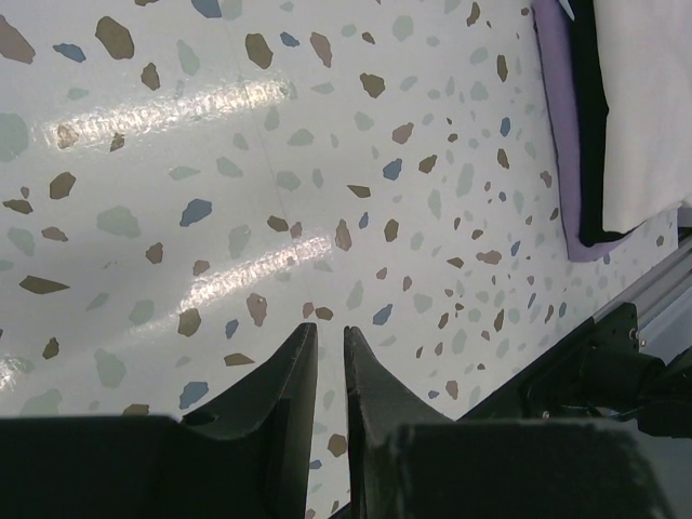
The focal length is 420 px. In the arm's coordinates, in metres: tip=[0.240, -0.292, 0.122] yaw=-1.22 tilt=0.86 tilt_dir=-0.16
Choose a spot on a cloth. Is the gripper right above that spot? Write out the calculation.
Cloth: pixel (577, 253)
Where the gripper would land: (239, 284)
Offset right in the image ≈ 0.328 m
Offset up in the image ≈ 0.006 m
Image right, in the arm's axes = (cos(yaw), sin(yaw)) = (cos(-1.22), sin(-1.22)) = (0.344, -0.939)
Image up, in the arm's axes = (-sin(yaw), cos(yaw)) = (0.939, 0.344)
Move = offset right × image right + offset up × image up = 0.328 × (0.344, -0.939) + 0.006 × (0.939, 0.344) = (0.118, -0.306) m
New position = tip + move = (0.240, -0.292) + (0.118, -0.306) = (0.358, -0.598) m
Distance to move = √(0.118² + (-0.306)²) = 0.328 m
Lined up (within 0.02 m)? 0.328 ≥ 0.02, so no
